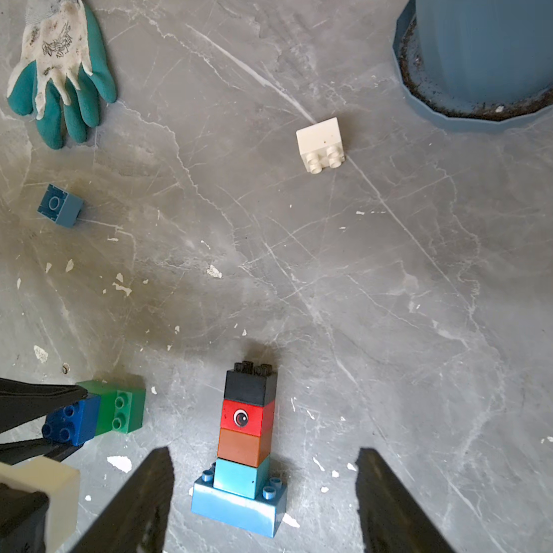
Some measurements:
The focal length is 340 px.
Question: State the lateral offset of the white brick at pixel (322, 144) with respect to the gripper tips. Report lengths in inches.
Answer: 1.9in to the right

Question: State the lateral offset of the small blue brick at pixel (59, 205) with respect to the gripper tips. Report lengths in inches.
Answer: 8.1in to the left

Question: State the lateral offset of the green brick at pixel (124, 409) with respect to the gripper tips. Report lengths in inches.
Answer: 4.4in to the left

Question: What forward distance along the approach axis separates the fingertips from the small blue brick at pixel (59, 205)? Report lengths in inches.
Answer: 10.9in

Question: How far in front of the end effector tip, along its axis, is the green brick at pixel (124, 409)? Report lengths in inches.
Answer: 5.6in

Question: In this wrist-cam shot, should you move up or down to point straight at the white brick at pixel (322, 144)?
Answer: up

